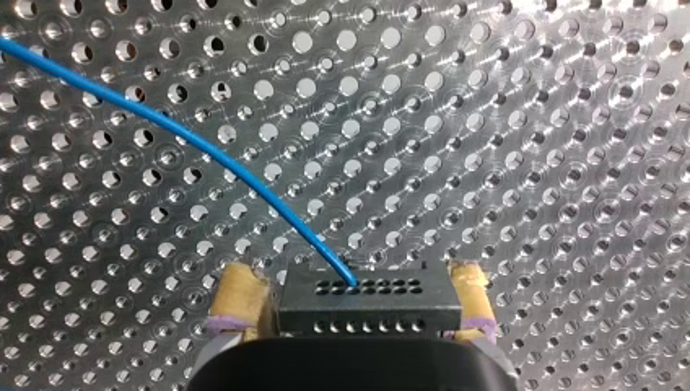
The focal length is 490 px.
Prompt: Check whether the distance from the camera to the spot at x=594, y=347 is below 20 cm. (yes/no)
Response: no

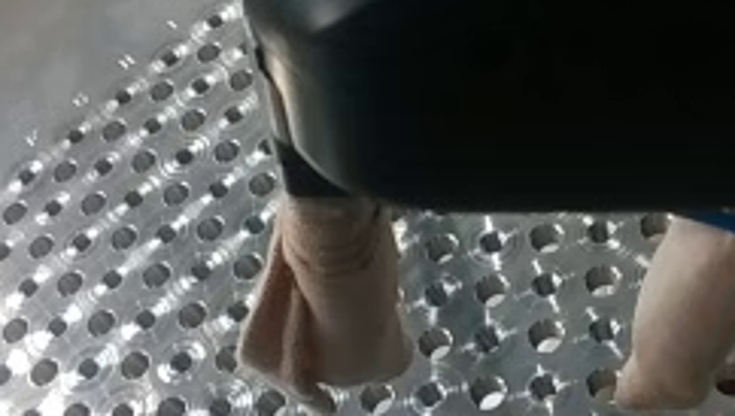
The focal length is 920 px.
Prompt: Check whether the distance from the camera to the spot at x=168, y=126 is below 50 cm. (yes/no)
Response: yes

